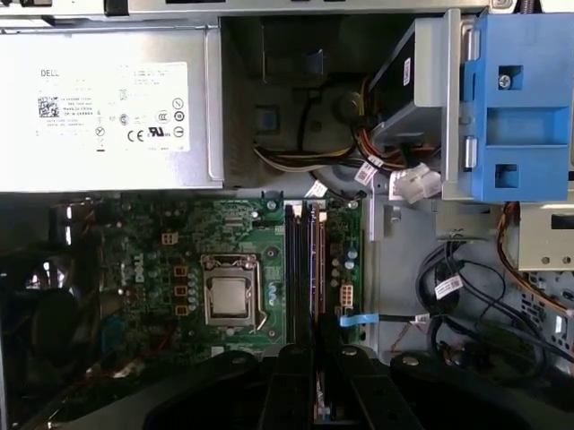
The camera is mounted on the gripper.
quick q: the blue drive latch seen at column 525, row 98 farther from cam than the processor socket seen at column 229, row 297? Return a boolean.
False

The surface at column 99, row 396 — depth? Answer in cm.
29.1

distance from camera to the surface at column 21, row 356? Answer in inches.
7.8

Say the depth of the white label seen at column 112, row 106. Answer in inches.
6.8

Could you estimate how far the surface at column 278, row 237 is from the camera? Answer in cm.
31.9

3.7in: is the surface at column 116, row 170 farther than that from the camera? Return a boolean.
True

